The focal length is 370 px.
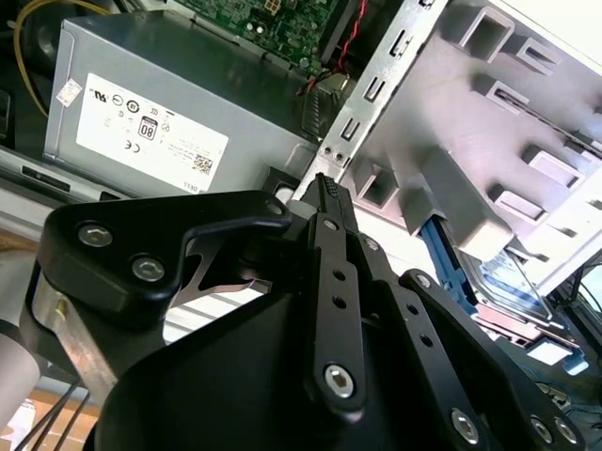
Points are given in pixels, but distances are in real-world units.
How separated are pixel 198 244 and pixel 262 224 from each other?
2.1 cm

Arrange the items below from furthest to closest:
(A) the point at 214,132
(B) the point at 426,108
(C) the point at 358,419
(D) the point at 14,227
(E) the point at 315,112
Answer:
(D) the point at 14,227 → (B) the point at 426,108 → (E) the point at 315,112 → (A) the point at 214,132 → (C) the point at 358,419

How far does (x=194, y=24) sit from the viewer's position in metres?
0.302

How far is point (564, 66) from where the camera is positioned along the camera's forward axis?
1.022ft

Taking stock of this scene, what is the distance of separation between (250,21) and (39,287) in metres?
0.282

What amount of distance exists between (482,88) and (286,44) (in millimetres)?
170

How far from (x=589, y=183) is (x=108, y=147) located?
0.438 metres

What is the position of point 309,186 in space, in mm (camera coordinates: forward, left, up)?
(158, -4, 16)

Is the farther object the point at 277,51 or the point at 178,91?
the point at 277,51

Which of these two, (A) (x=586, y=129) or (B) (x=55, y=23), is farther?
(A) (x=586, y=129)

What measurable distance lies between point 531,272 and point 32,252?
60.1cm

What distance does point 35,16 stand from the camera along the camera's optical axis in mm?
307

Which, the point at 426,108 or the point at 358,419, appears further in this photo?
the point at 426,108

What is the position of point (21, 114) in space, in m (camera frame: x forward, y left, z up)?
(0.259, 0.196, 0.077)

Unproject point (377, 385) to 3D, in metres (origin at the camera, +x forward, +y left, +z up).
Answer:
(0.075, -0.016, -0.033)

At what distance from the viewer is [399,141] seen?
356 mm

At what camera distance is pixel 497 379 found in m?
0.086

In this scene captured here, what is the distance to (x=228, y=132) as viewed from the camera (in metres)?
0.202

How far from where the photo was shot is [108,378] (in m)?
0.065

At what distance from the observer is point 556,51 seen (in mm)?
300

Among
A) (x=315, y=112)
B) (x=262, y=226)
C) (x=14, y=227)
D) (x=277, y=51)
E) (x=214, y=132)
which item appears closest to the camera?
(x=262, y=226)

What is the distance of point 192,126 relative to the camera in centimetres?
20.1

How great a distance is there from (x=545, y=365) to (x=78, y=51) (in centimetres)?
210.3
